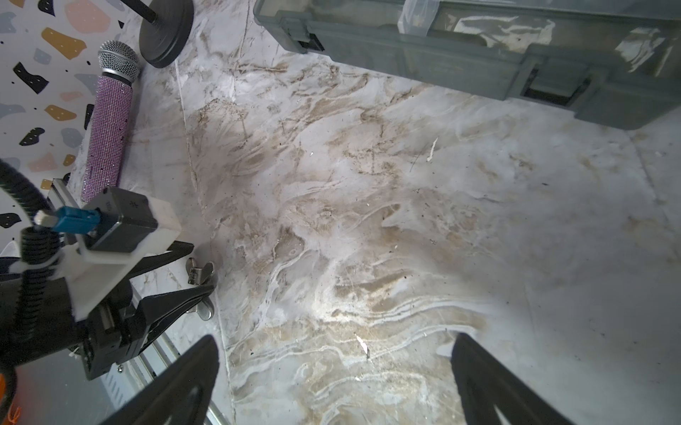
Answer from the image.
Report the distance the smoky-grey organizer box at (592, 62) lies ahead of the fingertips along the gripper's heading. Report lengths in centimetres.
7.0 centimetres.
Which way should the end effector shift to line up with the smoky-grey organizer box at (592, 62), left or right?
Going by the photo, right.
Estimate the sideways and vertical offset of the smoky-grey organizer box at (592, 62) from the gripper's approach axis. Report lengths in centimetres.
Go 12.2 centimetres to the right and 9.6 centimetres up.
